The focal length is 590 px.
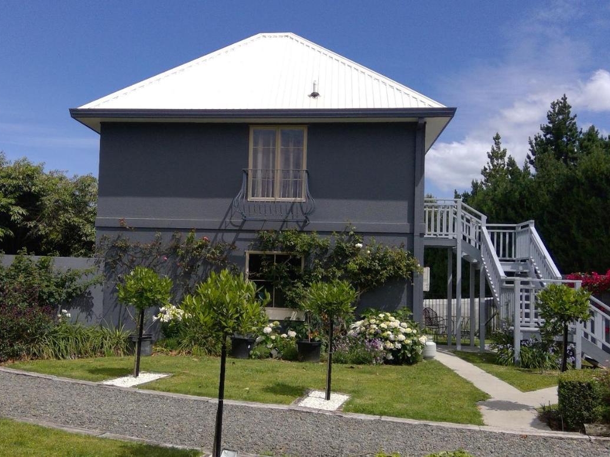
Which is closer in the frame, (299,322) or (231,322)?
(231,322)

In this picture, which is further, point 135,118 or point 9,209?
point 9,209

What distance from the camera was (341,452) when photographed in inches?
226

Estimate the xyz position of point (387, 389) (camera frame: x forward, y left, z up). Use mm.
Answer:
(8694, -1218, -2369)

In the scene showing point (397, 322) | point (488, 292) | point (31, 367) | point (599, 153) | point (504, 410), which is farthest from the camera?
point (488, 292)

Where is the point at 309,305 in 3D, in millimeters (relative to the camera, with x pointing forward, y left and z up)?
(8636, -59, -1128)

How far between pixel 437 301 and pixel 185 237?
11.8 m

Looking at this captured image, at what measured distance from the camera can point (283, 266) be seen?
1281 centimetres

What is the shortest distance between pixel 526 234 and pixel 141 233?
9.33 m

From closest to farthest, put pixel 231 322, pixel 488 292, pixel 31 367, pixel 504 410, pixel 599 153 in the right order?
pixel 231 322, pixel 504 410, pixel 31 367, pixel 599 153, pixel 488 292

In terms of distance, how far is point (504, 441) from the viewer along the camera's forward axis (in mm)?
6272

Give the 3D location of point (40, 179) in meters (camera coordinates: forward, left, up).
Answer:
(18.56, 8.42, 1.57)

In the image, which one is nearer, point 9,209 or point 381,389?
point 381,389

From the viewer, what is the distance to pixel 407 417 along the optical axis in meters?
7.05

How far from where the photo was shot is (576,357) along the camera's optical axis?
10881 mm

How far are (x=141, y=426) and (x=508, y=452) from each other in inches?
152

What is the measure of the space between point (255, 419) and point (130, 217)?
7.74 meters

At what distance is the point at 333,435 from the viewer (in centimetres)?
625

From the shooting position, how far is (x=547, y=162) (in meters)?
25.6

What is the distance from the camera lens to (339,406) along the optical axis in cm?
752

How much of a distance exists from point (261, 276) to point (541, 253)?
6379 millimetres

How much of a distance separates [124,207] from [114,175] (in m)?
0.78

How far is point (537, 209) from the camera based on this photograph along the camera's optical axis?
19.0 metres
